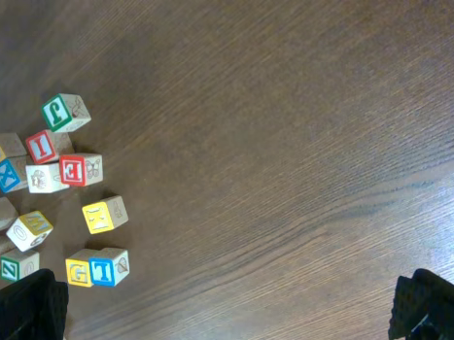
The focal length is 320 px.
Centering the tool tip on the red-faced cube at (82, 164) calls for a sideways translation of 13.6 centimeters to the left.
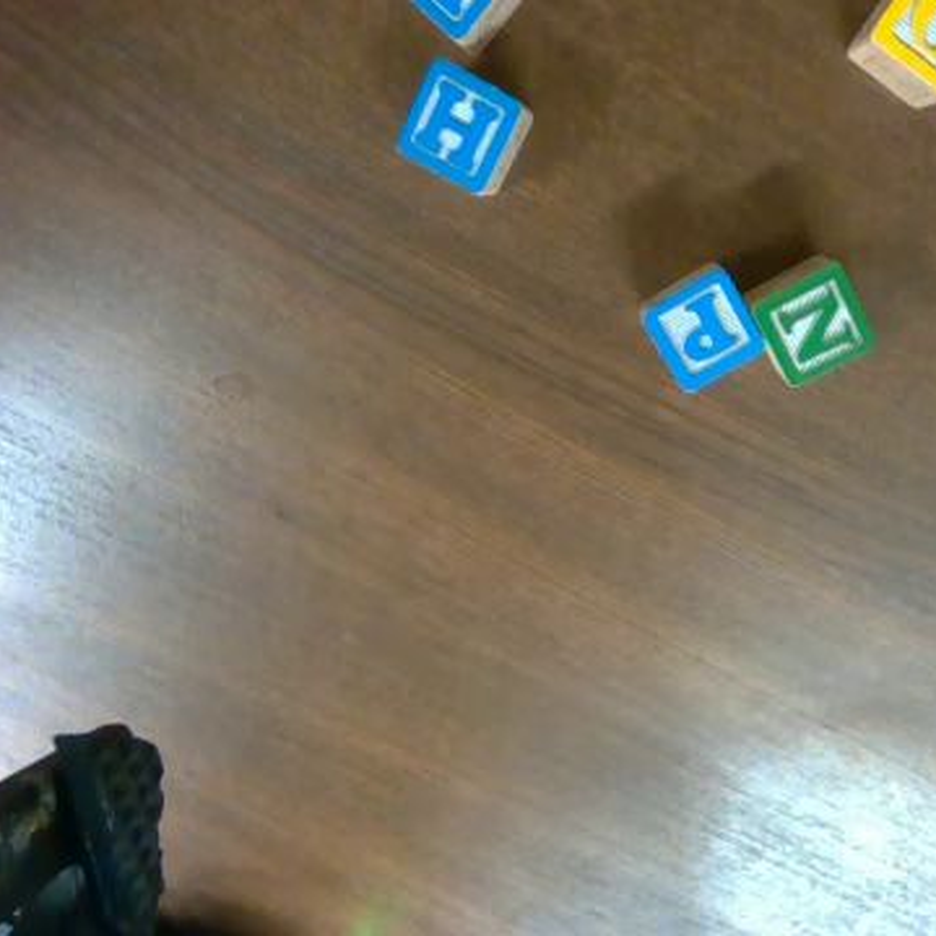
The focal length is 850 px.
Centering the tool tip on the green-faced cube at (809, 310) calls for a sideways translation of 7.3 centimeters to the right.
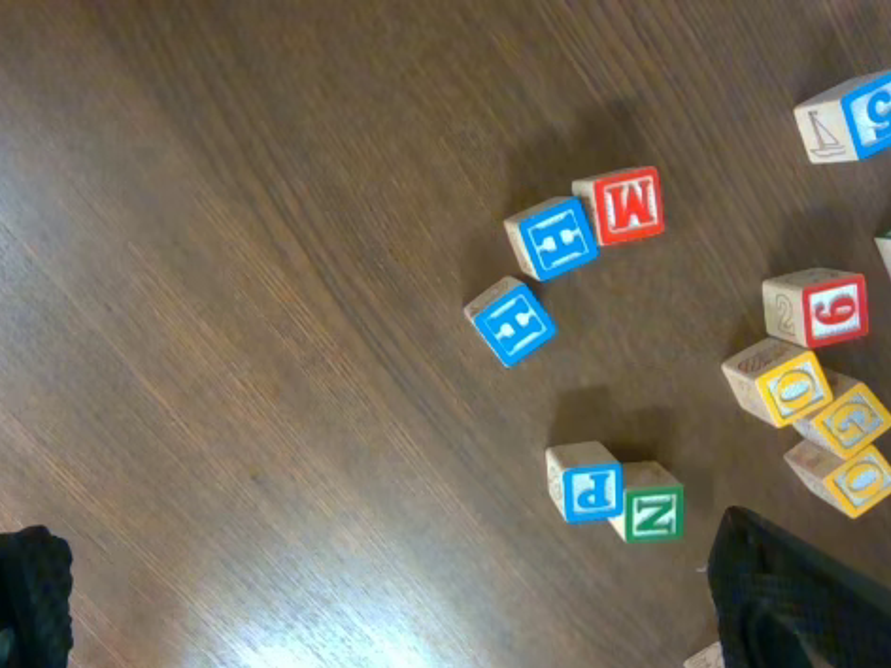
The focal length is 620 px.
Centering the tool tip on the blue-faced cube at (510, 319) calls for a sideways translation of 6.6 centimeters to the right.
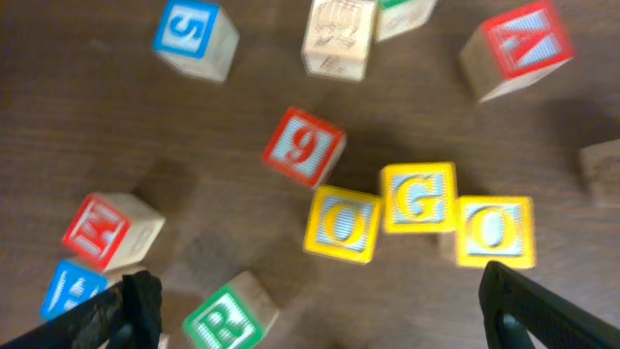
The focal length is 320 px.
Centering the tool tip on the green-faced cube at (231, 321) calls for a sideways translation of 3.6 centimeters to the left.
